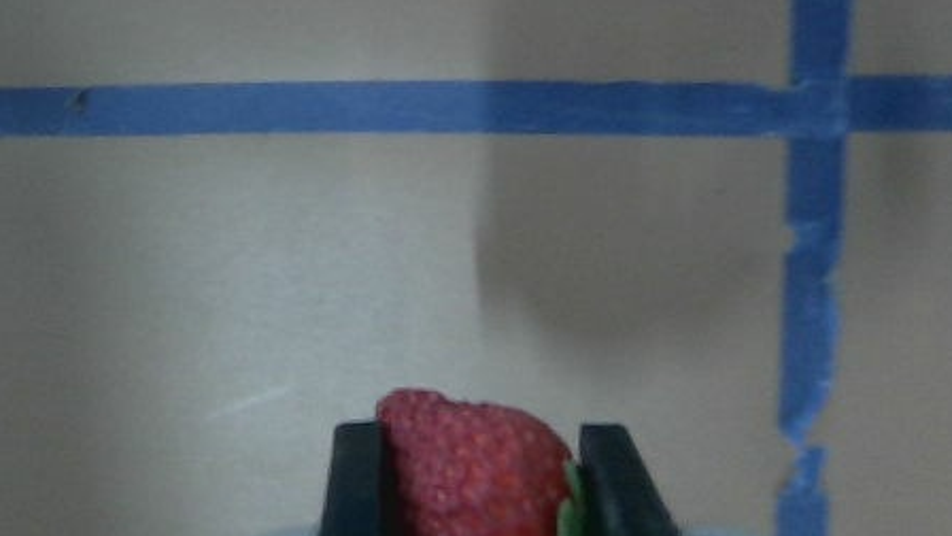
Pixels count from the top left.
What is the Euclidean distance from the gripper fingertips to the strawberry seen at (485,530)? ~2.9 centimeters.
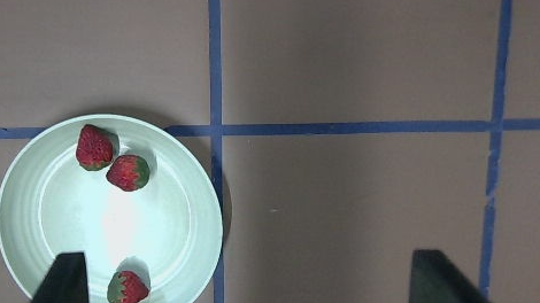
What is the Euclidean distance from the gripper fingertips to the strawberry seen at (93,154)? ~31.0 centimeters.
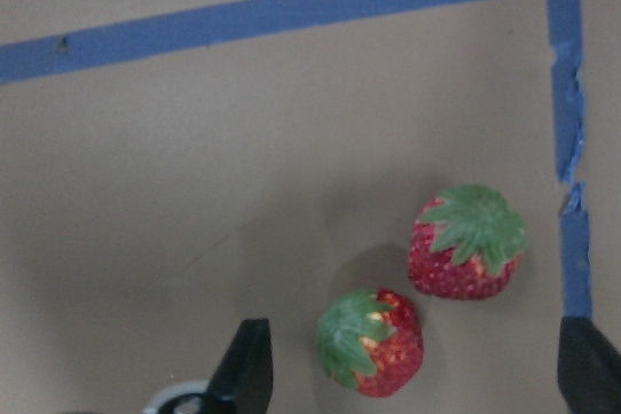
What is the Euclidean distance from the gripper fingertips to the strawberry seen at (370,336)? ~1.8 centimeters.
